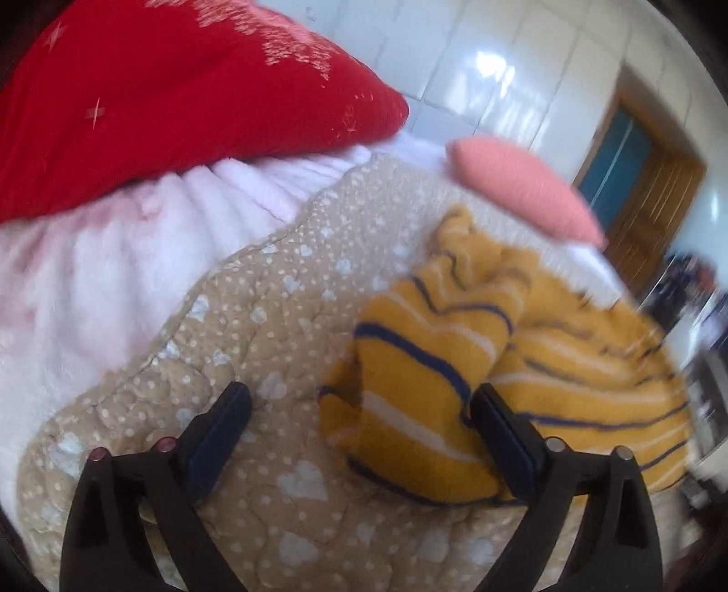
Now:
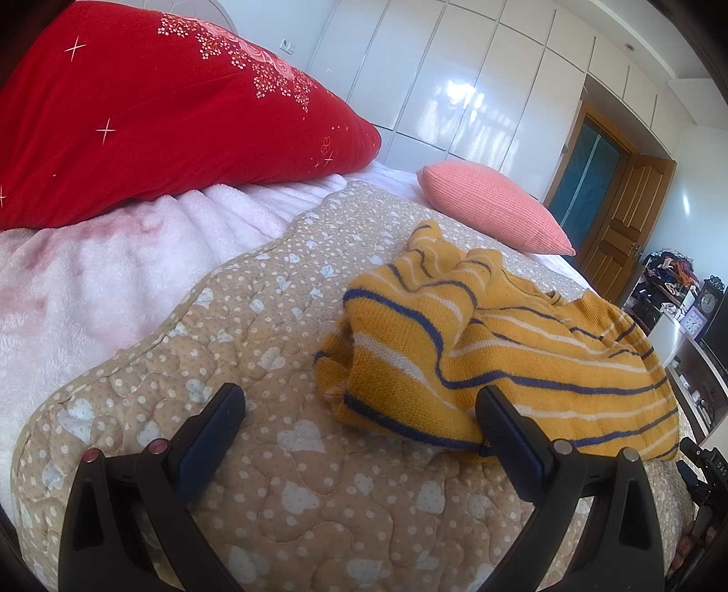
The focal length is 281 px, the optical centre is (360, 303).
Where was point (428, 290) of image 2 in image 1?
[459, 318]
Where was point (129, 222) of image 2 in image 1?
[127, 206]
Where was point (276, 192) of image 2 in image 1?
[293, 165]
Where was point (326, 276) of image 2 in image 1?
[342, 273]
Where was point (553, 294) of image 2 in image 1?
[582, 295]
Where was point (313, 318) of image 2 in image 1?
[323, 329]
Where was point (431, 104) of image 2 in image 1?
[460, 76]
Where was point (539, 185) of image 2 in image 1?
[569, 166]
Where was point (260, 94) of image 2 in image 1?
[272, 61]
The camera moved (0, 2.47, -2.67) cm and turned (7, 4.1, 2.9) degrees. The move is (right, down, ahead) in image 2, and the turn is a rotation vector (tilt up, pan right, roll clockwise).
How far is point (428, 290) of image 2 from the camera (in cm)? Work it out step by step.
In image 1: (459, 318)
Lens distortion: small
Without the rotation = (459, 318) rotated by (-7, -4.1, -2.9) degrees = (439, 348)
Parallax in y = 348 - 290 = 58 px
Pixels from centre = 348 - 303 = 45 px
Depth = (focal length × move down - pixels from centre × move ahead) / parallax = (281 × 2.47 - 45 × (-2.67)) / 58 = (694.07 - (-120.15)) / 58 = 814.22 / 58 = 14.0 cm
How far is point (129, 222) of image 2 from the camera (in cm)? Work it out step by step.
In image 1: (127, 206)
Lens distortion: too large to triangulate
Depth ≈ 19.2 cm
